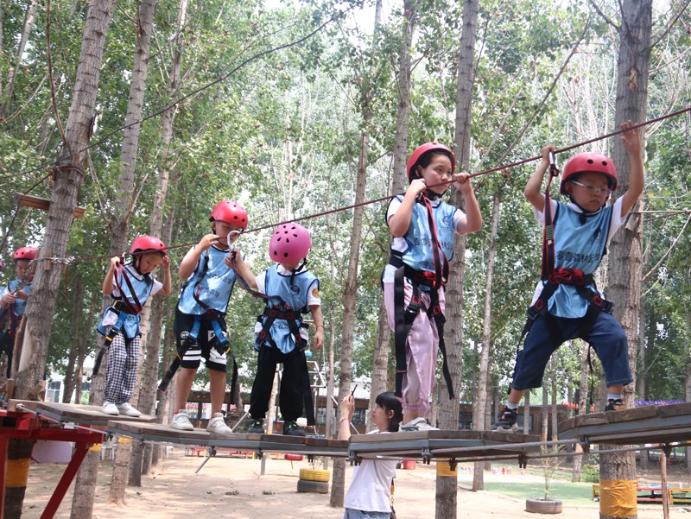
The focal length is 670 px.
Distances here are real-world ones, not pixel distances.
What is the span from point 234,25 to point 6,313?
17686 mm

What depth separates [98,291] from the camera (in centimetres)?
2483

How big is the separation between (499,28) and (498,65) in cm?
86

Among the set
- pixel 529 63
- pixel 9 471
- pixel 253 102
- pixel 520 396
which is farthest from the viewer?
pixel 253 102

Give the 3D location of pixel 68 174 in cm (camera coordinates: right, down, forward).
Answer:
(-339, -105, 822)

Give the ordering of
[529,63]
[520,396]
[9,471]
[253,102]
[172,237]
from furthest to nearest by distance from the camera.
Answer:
[253,102] → [172,237] → [529,63] → [9,471] → [520,396]

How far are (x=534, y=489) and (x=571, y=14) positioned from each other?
1920 cm

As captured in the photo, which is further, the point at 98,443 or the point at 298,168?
the point at 298,168

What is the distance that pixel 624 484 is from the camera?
5.95m

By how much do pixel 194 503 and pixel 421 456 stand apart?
15011mm

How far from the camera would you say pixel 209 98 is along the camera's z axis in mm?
21922

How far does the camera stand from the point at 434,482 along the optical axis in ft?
90.6

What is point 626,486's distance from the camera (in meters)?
5.95

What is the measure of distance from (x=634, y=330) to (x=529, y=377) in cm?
242

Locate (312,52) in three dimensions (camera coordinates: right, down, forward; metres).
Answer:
(-0.73, -4.56, 14.76)

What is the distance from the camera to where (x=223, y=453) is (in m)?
37.9

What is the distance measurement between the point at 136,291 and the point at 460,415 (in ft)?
171

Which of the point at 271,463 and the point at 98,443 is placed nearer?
the point at 98,443

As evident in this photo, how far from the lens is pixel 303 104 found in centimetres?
3647

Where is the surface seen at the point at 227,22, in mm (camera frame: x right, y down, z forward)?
(-4315, -8694, 24578)

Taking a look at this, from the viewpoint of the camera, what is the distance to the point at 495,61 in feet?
55.1

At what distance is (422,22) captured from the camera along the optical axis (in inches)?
518
